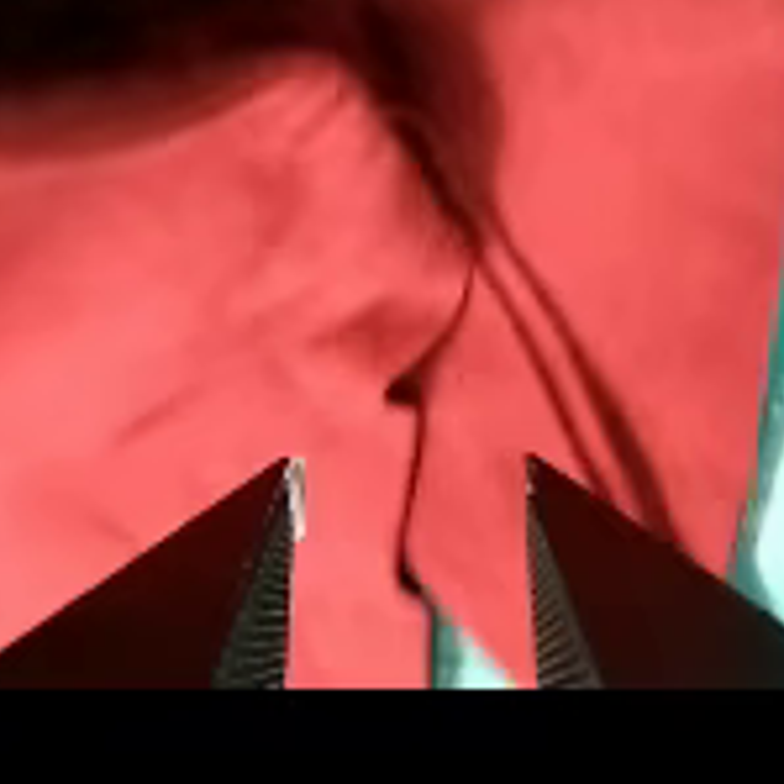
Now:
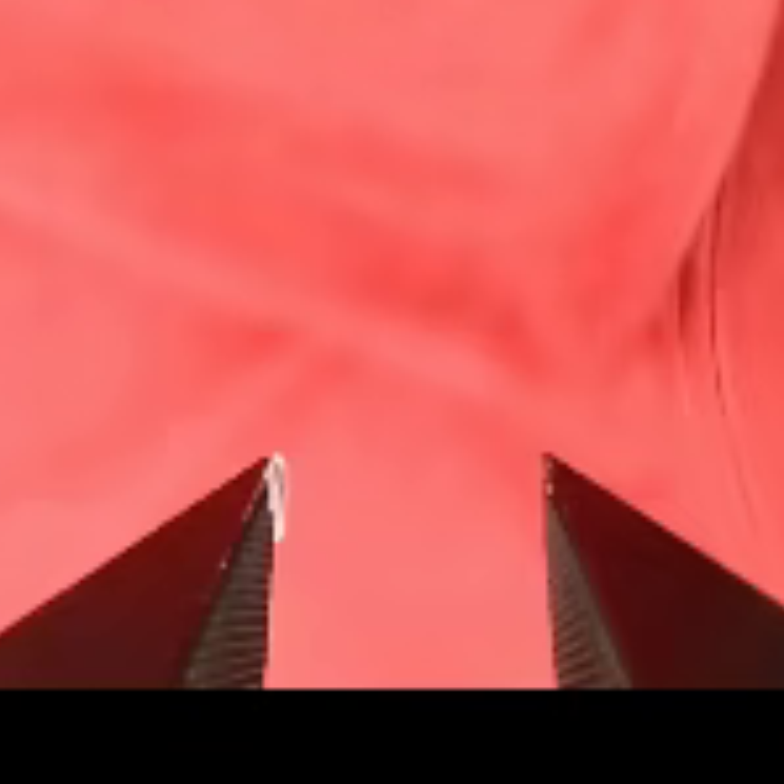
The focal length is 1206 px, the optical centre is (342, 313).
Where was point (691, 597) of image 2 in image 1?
on the gripper
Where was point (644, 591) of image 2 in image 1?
on the gripper
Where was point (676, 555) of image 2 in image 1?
on the gripper
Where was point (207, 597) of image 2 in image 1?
on the gripper
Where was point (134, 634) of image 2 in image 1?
on the gripper
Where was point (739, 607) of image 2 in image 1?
on the gripper
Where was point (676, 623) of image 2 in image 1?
on the gripper
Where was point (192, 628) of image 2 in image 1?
on the gripper
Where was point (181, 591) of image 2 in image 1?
on the gripper
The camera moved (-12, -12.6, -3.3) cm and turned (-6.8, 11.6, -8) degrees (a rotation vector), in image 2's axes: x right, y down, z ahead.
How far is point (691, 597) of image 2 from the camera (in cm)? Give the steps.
Same point in image 1: it moves with the camera, so can't triangulate
Depth ≈ 11.9 cm
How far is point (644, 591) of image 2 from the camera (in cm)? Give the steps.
Same point in image 1: it moves with the camera, so can't triangulate
Depth ≈ 12.1 cm
